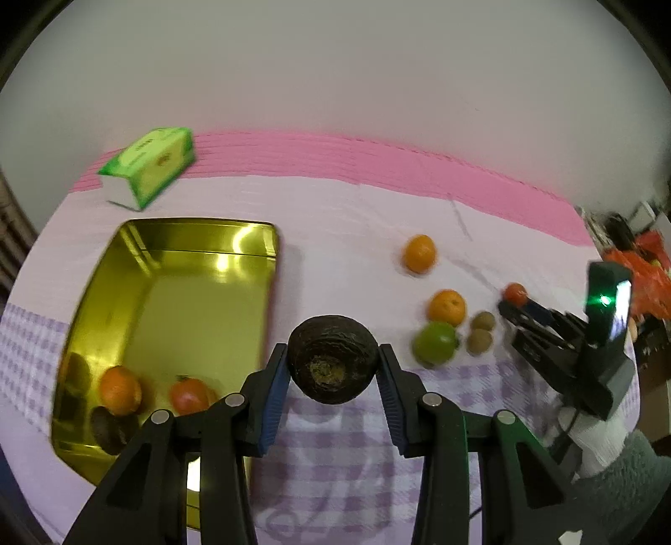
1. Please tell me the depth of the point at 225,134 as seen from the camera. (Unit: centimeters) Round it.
Approximately 39 cm.
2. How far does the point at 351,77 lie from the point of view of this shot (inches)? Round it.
Close to 13 in.
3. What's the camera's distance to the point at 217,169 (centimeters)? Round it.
That's 33 cm.
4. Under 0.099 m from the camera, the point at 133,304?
no
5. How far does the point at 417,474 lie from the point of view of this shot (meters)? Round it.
The depth is 0.16 m.
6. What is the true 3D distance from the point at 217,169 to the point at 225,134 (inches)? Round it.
About 5 in.
